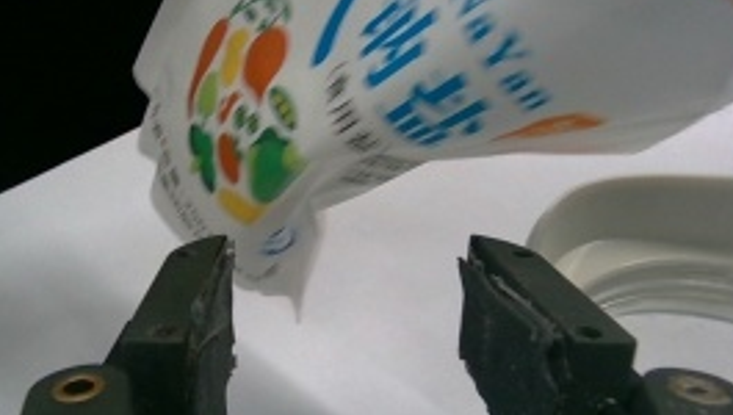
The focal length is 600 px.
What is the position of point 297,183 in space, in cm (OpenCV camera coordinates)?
(-1.4, -0.5, 12.3)

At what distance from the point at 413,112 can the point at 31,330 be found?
264 mm

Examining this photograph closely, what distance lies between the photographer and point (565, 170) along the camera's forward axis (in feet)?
1.10

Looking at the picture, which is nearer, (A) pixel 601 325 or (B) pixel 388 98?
(A) pixel 601 325

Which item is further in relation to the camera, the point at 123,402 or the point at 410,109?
the point at 410,109

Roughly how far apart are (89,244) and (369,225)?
16.6 cm

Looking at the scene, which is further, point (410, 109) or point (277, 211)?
point (277, 211)

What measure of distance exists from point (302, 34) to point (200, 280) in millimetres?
55

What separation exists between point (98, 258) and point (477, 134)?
0.29m

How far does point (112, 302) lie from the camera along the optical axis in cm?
29.3

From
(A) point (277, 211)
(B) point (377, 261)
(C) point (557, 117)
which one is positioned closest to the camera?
(C) point (557, 117)

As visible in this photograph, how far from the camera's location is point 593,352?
0.07m

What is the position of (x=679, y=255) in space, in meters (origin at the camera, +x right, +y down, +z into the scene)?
(0.071, 0.011, 0.146)

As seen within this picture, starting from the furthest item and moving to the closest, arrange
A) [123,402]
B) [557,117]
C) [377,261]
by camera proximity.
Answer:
1. [377,261]
2. [557,117]
3. [123,402]

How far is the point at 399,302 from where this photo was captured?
0.27m

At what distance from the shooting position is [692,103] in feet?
0.29

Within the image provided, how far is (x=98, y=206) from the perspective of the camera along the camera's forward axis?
1.230ft

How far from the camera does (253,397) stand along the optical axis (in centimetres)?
23.3

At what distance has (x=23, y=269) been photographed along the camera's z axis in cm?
32.7

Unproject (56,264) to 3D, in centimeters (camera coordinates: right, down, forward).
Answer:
(-17.9, 3.2, 32.8)

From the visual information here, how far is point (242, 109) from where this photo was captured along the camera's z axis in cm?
13.0

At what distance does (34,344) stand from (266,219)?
20.8 centimetres

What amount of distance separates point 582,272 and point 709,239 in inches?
1.13
